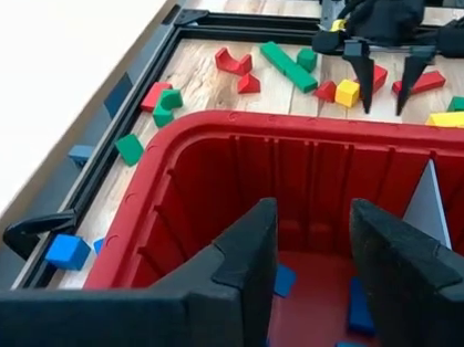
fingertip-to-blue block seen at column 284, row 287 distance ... 0.314 m
